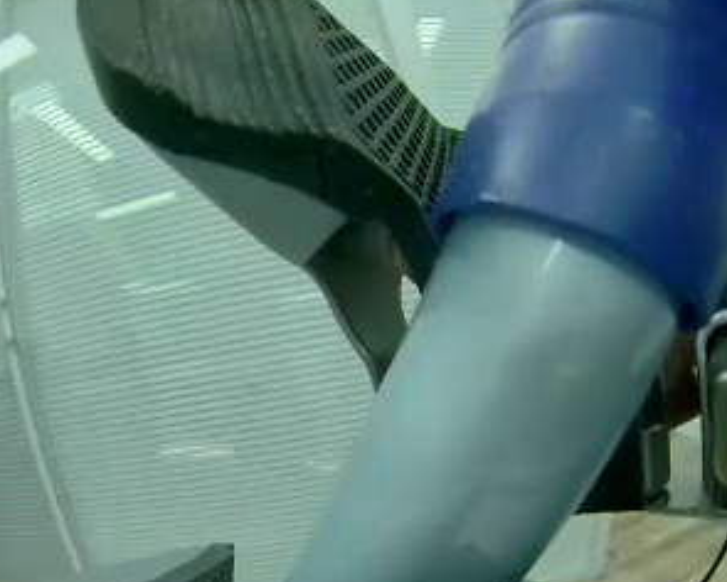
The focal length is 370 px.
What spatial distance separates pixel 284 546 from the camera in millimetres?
867

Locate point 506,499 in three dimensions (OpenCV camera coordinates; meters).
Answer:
(0.026, 0.035, 0.058)

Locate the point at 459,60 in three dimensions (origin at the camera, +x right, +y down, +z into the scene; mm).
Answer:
(293, -670, 1044)

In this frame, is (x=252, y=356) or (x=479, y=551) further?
(x=252, y=356)

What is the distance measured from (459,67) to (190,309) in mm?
1005

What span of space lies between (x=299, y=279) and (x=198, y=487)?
2.050 ft

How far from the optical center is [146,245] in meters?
0.858

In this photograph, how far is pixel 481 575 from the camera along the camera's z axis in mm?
58

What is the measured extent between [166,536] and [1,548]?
26.40 inches

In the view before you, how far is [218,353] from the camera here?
87.3 cm

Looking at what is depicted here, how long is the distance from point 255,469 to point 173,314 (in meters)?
0.466

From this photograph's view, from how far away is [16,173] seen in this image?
790mm

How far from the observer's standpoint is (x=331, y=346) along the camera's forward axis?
93.0 centimetres

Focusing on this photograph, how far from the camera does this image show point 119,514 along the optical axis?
30.77 inches

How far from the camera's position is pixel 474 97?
104.3cm

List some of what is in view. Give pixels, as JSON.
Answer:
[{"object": "handle", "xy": [543, 302]}]

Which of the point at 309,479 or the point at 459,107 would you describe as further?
the point at 459,107
